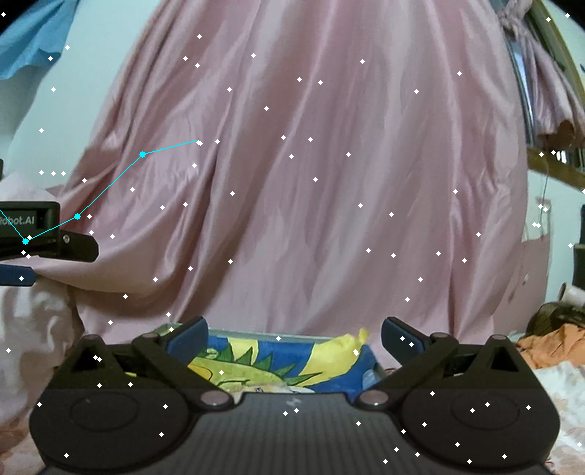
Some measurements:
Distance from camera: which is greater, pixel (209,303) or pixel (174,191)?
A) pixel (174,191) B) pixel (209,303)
B)
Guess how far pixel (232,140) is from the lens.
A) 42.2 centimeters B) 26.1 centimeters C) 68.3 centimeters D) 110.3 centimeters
A)
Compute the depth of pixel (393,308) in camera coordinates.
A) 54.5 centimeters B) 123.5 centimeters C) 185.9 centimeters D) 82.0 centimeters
A)
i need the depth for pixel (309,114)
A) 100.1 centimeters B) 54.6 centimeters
B)
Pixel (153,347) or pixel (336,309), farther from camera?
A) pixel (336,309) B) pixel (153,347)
A)
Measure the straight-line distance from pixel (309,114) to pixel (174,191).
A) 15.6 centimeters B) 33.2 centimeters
B)
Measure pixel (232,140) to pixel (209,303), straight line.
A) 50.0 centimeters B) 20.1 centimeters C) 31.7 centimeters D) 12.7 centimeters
C)
